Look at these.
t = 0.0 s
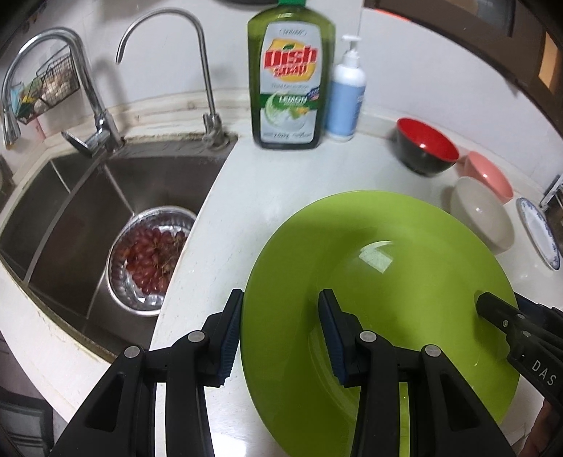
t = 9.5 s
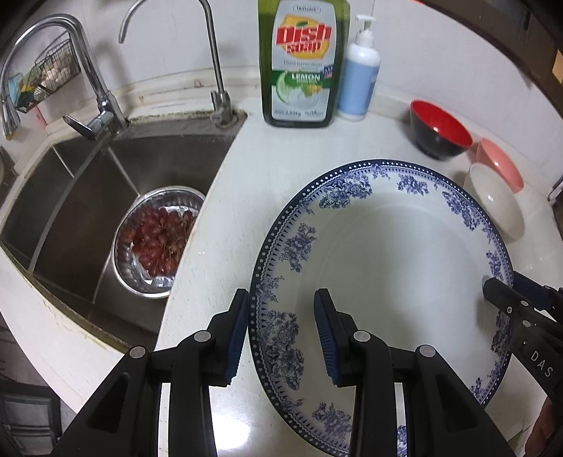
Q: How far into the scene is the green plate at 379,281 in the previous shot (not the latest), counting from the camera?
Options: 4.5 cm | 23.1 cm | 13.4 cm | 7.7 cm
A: 13.4 cm
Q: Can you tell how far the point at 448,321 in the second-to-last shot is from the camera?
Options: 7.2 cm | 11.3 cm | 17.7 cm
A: 11.3 cm
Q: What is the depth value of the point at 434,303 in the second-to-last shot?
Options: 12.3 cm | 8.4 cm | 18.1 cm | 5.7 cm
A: 12.3 cm
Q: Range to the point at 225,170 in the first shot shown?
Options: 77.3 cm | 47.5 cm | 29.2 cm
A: 29.2 cm
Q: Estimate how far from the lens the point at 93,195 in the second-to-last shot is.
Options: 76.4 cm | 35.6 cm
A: 35.6 cm
